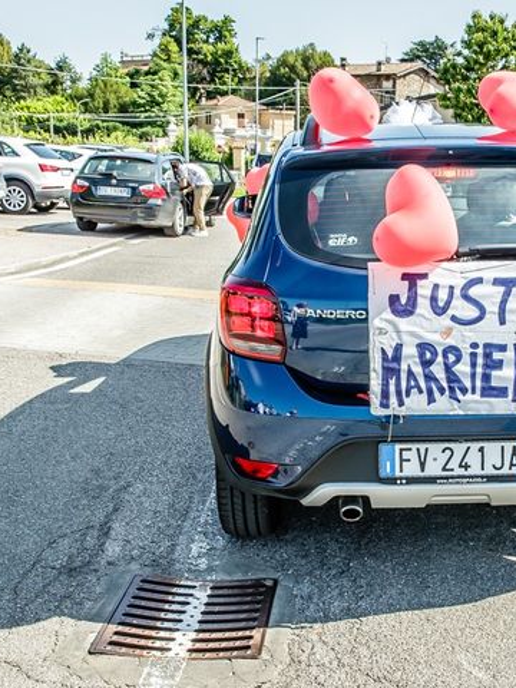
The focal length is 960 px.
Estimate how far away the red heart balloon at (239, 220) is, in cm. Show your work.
Opposite edges: (228, 202), (246, 235)
Actual size ≈ 25.4 cm
Apparent size = √((246 − 228)² + (235 − 202)²) = 38 px
Depth = focal length × actual size ÷ apparent size = 960 × 25.4 ÷ 38 = 641.7 cm
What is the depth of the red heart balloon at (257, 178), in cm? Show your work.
Opposite edges: (264, 164), (253, 195)
Actual size ≈ 25.4 cm
Apparent size = √((264 − 253)² + (195 − 164)²) = 33 px
Depth = focal length × actual size ÷ apparent size = 960 × 25.4 ÷ 33 = 738.9 cm
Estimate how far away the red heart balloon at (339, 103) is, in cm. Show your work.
Opposite edges: (308, 103), (377, 103)
Actual size ≈ 29.1 cm
Apparent size = 377 − 308 = 69 px
Depth = focal length × actual size ÷ apparent size = 960 × 29.1 ÷ 69 = 404.9 cm
